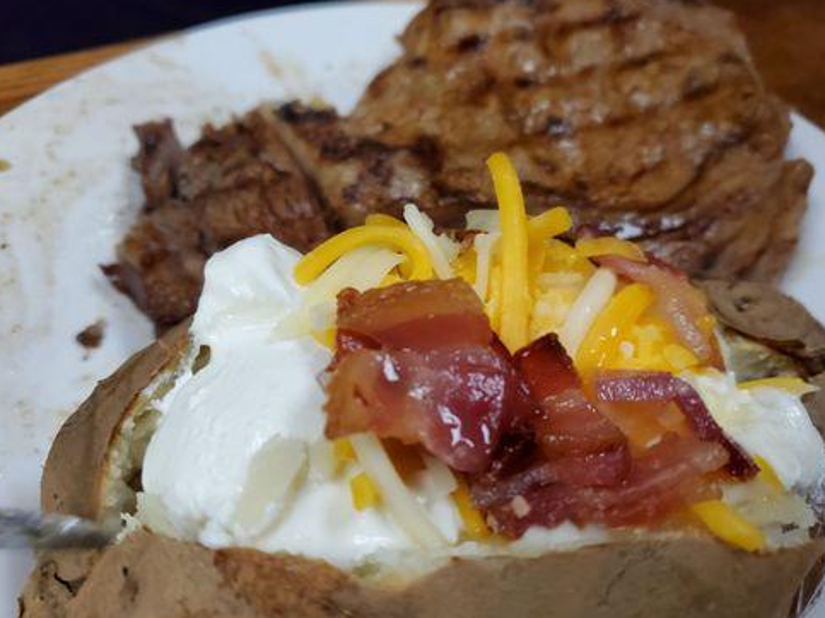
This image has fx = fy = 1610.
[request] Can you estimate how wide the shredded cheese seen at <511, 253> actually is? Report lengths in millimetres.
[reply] 4 millimetres
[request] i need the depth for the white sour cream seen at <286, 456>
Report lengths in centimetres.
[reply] 26.2 centimetres
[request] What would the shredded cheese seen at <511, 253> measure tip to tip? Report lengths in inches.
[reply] 1.3 inches
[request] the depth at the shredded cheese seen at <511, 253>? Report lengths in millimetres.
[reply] 281 millimetres
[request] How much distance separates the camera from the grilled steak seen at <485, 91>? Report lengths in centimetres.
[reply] 38.5 centimetres
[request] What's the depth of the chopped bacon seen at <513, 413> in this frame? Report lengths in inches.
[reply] 10.2 inches
